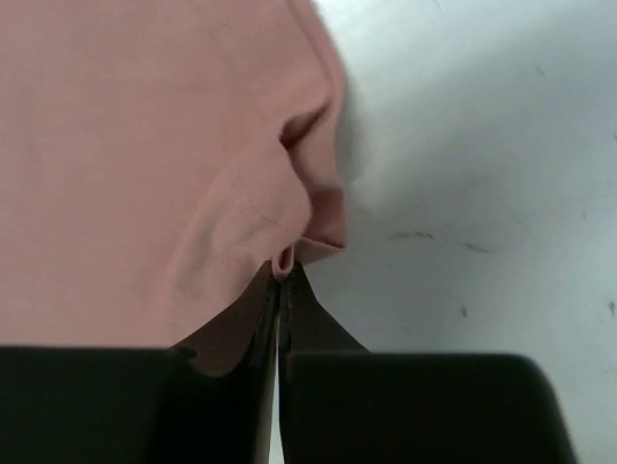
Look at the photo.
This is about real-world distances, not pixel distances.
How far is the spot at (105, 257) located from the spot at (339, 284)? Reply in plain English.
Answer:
They're about 9.2 cm apart.
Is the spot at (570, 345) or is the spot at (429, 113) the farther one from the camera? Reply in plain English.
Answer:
The spot at (570, 345) is the farther one.
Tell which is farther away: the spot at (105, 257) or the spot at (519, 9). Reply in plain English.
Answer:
the spot at (105, 257)
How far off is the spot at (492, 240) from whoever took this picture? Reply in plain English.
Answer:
15.7 cm or so.
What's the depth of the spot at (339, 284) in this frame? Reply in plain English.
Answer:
Close to 16.9 cm.
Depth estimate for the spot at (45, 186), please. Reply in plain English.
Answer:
16.6 cm or so.
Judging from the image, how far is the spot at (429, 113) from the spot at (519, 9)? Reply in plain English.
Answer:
Straight line: 3.8 cm.
